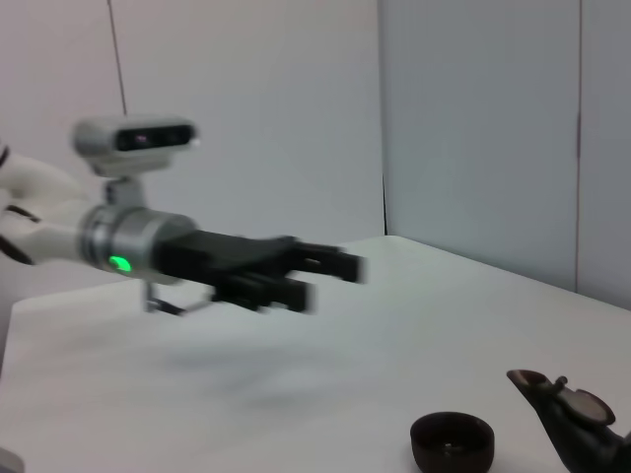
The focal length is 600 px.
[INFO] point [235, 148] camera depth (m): 0.89
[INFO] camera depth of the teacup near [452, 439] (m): 0.39
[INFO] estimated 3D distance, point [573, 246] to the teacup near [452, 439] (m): 0.39
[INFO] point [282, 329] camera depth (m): 0.63
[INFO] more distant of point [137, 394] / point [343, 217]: point [343, 217]
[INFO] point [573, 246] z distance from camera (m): 0.70
